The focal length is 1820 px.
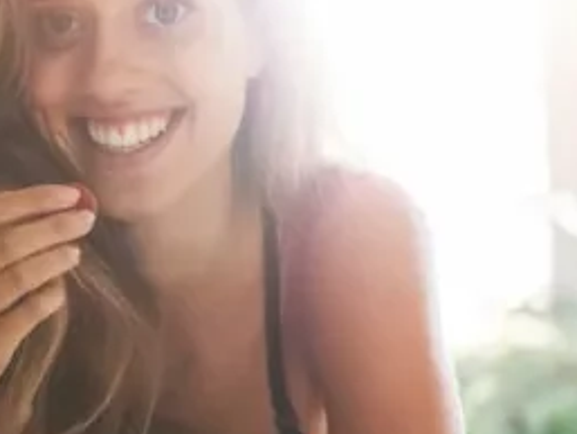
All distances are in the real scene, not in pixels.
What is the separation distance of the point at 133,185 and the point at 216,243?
79 millimetres

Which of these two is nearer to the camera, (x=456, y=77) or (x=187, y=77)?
(x=187, y=77)

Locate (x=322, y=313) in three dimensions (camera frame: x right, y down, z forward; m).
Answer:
(0.02, 0.07, 1.29)

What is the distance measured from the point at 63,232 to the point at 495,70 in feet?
3.33

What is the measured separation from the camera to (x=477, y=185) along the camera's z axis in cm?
211

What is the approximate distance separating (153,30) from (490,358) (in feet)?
2.83

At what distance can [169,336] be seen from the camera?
134cm

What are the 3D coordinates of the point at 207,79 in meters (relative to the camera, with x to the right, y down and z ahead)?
(-0.06, -0.10, 1.30)

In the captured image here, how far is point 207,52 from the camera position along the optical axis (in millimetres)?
1303

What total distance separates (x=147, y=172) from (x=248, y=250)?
0.10 metres

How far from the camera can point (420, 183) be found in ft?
6.97

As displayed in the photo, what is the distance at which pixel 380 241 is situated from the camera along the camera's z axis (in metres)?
1.29

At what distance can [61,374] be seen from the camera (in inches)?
52.3

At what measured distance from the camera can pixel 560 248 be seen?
6.64 ft

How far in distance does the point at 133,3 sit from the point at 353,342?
28 centimetres

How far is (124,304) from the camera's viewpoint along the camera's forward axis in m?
1.32

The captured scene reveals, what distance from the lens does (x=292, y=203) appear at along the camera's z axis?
133cm

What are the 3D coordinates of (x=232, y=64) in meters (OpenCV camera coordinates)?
(-0.04, -0.11, 1.32)

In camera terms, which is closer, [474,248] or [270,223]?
[270,223]

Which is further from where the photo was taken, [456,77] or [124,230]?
[456,77]

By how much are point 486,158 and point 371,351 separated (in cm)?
88
